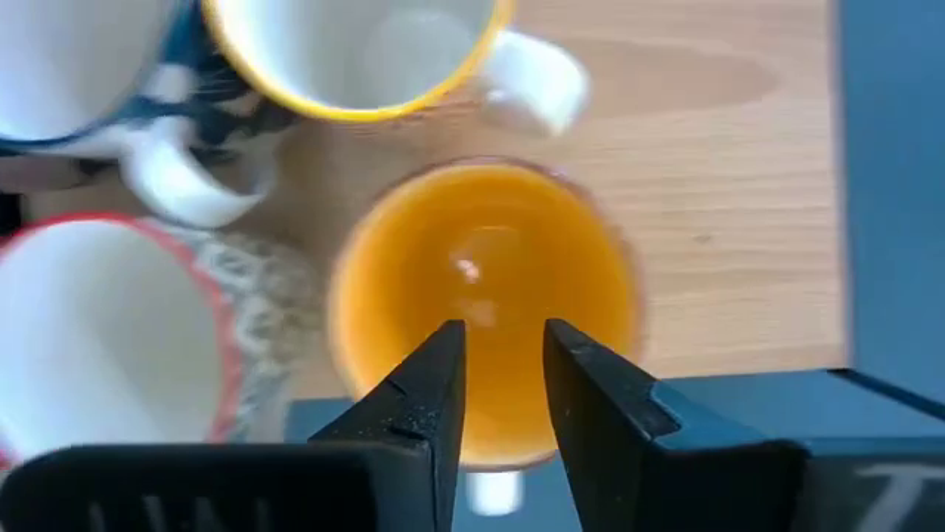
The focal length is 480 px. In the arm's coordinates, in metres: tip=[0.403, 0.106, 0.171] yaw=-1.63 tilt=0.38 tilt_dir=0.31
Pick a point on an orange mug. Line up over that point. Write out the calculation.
Orange mug: at (488, 296)
Spot straight below the gripper: (532, 302)
Error right in the image ≈ -0.015 m
Error up in the image ≈ 0.006 m
Image right, in the arm's axes = (cos(yaw), sin(yaw)) = (cos(-1.63), sin(-1.63)) = (-0.059, -0.998)
Image up, in the arm's axes = (-sin(yaw), cos(yaw)) = (0.998, -0.059)
Move = error right × image right + error up × image up = -0.015 × (-0.059, -0.998) + 0.006 × (0.998, -0.059) = (0.007, 0.015) m
Target = tip + move = (0.403, 0.106) + (0.007, 0.015) = (0.410, 0.121) m
Distance to move = √(0.007² + 0.015²) = 0.017 m
Lined up already (within 0.02 m)? 0.017 < 0.02, so yes
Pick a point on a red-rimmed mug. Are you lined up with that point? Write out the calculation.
Red-rimmed mug: at (95, 333)
Spot straight below the gripper: (532, 302)
Error right in the image ≈ -0.135 m
Error up in the image ≈ -0.003 m
Image right, in the arm's axes = (cos(yaw), sin(yaw)) = (cos(-1.63), sin(-1.63)) = (-0.059, -0.998)
Image up, in the arm's axes = (-sin(yaw), cos(yaw)) = (0.998, -0.059)
Move = error right × image right + error up × image up = -0.135 × (-0.059, -0.998) + (-0.003) × (0.998, -0.059) = (0.005, 0.135) m
Target = tip + move = (0.403, 0.106) + (0.005, 0.135) = (0.408, 0.241) m
Distance to move = √(0.005² + 0.135²) = 0.135 m
Lined up (within 0.02 m)? 0.135 ≥ 0.02, so no
